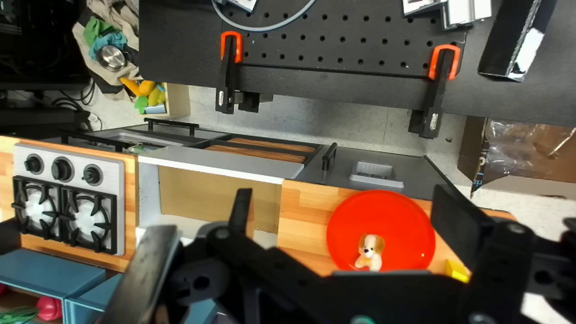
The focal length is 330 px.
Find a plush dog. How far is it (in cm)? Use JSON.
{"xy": [371, 243], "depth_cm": 58.3}
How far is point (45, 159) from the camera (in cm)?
80.0
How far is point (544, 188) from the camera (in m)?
0.778
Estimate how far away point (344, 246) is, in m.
0.617
